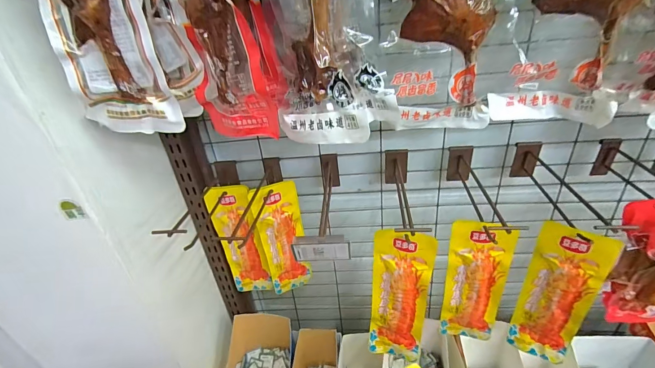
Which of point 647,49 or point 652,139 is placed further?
point 652,139

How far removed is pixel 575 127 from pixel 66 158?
0.633 m

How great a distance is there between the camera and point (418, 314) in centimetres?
43.6

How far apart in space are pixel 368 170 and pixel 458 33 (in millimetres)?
292

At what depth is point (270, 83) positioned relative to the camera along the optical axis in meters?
0.368

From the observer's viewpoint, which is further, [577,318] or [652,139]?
[652,139]

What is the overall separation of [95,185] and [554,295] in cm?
57.0

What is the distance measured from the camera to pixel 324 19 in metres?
0.285

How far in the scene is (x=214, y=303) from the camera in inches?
25.03

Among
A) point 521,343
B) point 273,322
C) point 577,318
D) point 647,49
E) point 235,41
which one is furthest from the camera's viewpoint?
point 273,322

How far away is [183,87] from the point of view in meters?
0.370

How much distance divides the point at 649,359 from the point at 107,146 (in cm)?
93.0

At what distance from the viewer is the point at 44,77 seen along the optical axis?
0.315 meters

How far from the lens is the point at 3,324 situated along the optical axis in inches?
19.46

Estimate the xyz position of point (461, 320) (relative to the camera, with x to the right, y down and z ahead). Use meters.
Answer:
(0.203, 0.207, 0.489)

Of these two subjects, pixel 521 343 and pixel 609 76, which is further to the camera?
pixel 521 343

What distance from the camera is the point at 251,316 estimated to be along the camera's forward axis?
2.205 feet

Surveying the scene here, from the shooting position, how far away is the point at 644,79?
1.268 feet

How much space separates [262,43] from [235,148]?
261 millimetres

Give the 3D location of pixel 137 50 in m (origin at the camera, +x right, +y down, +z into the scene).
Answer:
(-0.168, -0.117, 0.294)

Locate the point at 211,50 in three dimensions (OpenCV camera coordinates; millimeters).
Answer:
(-104, -119, 299)

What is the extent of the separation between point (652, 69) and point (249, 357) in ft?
2.555

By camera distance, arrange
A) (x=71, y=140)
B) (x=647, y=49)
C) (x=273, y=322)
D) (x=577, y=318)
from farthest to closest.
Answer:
(x=273, y=322)
(x=577, y=318)
(x=647, y=49)
(x=71, y=140)
